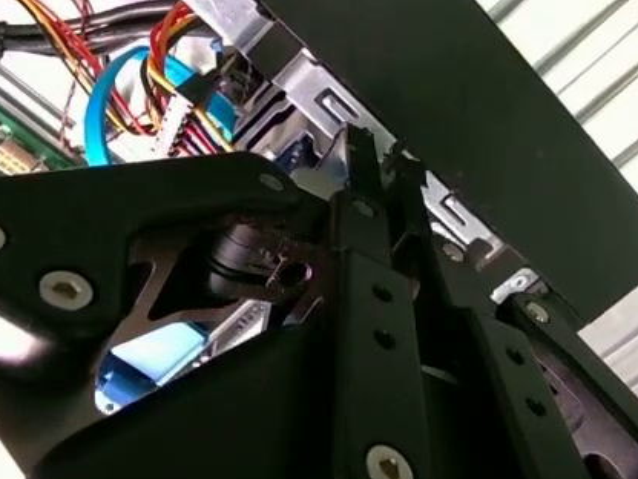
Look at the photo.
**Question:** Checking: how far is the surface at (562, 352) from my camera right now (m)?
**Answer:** ~0.111 meters

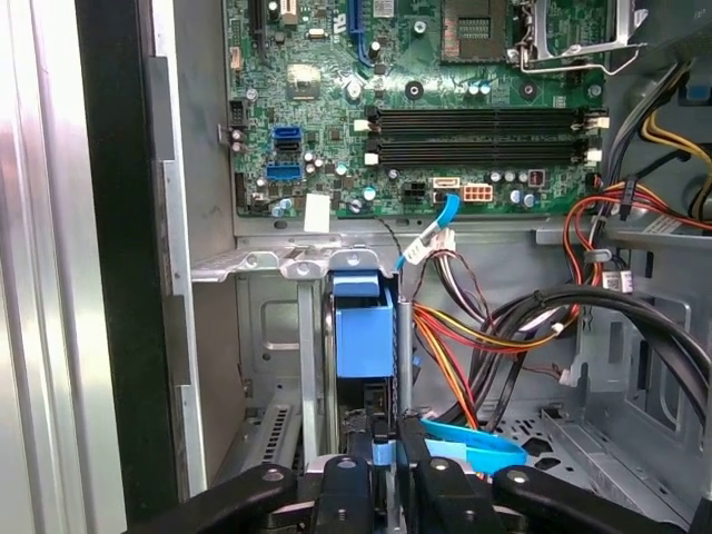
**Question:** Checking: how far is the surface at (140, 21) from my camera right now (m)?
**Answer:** ~0.133 meters

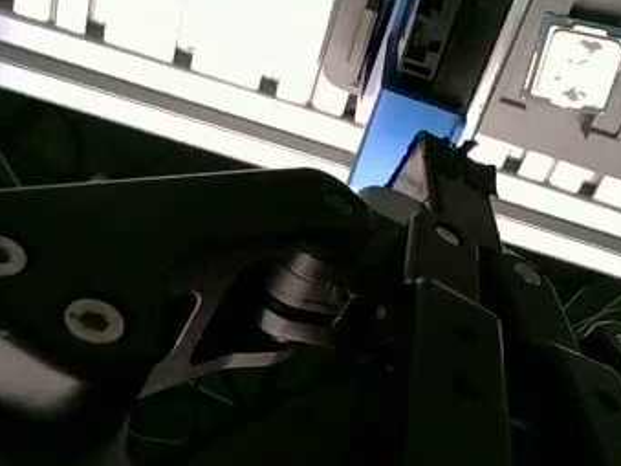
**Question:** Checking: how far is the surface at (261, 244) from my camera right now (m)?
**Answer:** ~0.101 meters

